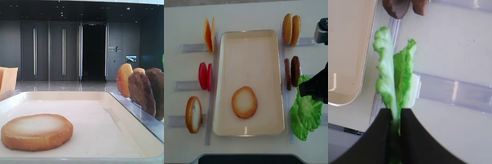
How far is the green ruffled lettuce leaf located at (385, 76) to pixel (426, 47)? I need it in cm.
Approx. 17.5 cm.

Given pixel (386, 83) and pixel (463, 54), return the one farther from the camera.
Pixel (463, 54).

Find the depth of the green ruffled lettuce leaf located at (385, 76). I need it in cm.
Approx. 11.3 cm.

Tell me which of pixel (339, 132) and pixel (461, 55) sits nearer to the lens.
Pixel (461, 55).

